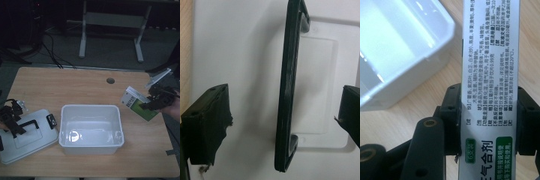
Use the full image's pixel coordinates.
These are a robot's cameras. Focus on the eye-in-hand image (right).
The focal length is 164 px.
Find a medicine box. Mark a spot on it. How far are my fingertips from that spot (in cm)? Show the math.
Where the fingertips would meet: pixel (480, 99), depth ≈ 11.2 cm
Medicine box: pixel (490, 67), depth ≈ 8.5 cm
Ahead = object depth - fingertip depth = 8.5 - 11.2 = -2.7 cm
Right of the fingertips ≈ 0.3 cm
Down from the fingertips ≈ -1.8 cm
Distance = √(ahead² + right² + down²) = √((-2.7)² + 0.3² + (-1.8)²) = 3.3 cm
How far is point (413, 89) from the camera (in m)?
0.304
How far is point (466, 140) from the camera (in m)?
0.084
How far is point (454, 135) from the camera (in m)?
0.079
